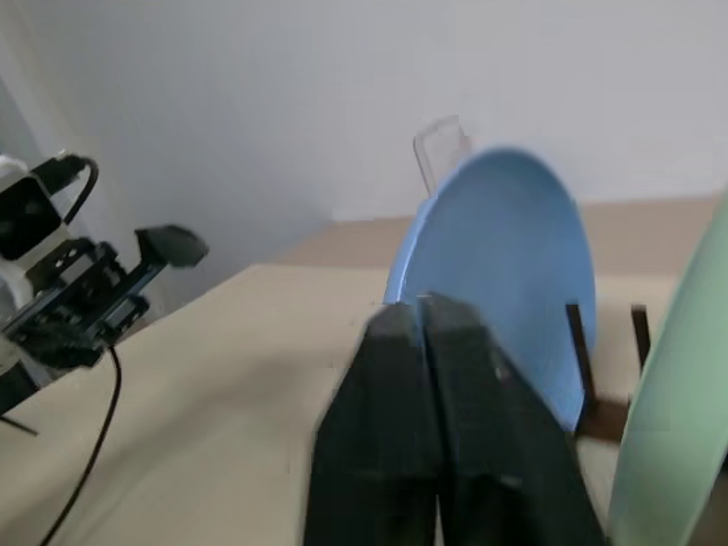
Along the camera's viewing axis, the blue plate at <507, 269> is 11.6 in out.
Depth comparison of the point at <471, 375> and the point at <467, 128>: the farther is the point at <467, 128>.
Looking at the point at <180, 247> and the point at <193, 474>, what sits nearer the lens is the point at <180, 247>.
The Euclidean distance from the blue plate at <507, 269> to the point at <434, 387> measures 9.4 in.
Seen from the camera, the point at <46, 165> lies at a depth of 11.9 in.
